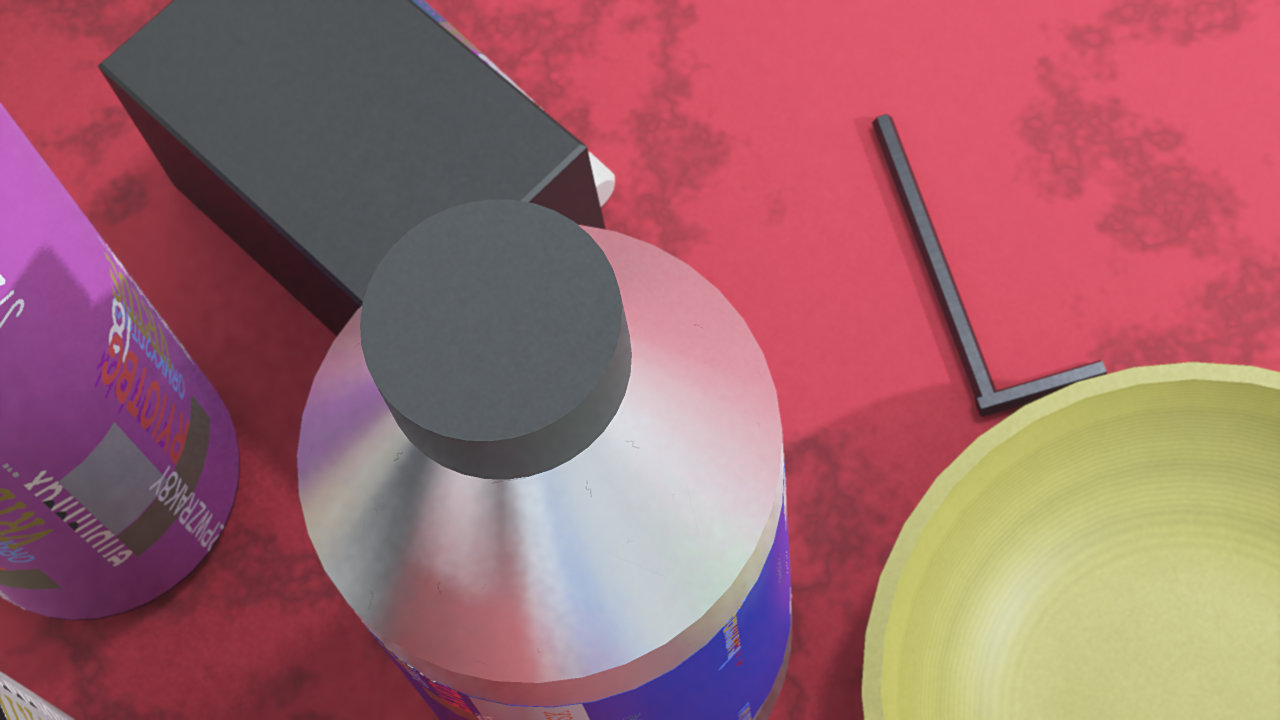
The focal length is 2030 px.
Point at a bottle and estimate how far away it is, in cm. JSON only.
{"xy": [553, 476], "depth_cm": 24.0}
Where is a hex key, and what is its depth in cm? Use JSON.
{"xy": [952, 296], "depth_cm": 36.9}
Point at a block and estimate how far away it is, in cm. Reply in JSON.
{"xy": [336, 132], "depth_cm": 34.3}
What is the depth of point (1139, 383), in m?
0.337
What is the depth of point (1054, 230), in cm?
37.7
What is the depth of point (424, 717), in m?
0.351
